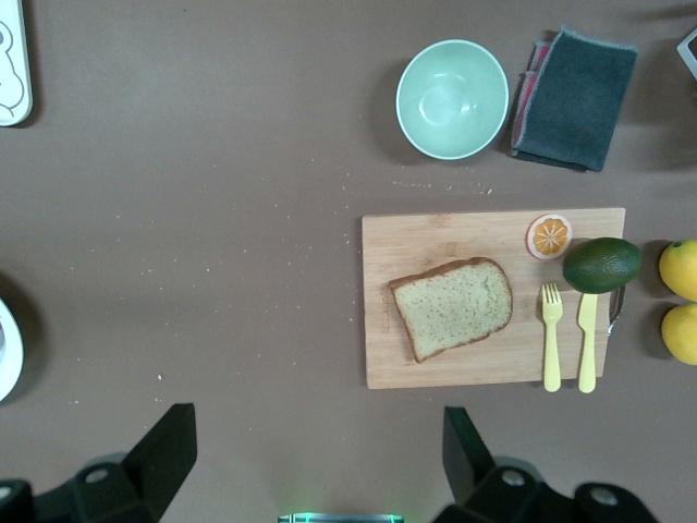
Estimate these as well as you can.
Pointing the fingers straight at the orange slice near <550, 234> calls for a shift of ten inches to the right and two inches up.
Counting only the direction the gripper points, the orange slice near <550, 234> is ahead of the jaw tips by fourteen inches.
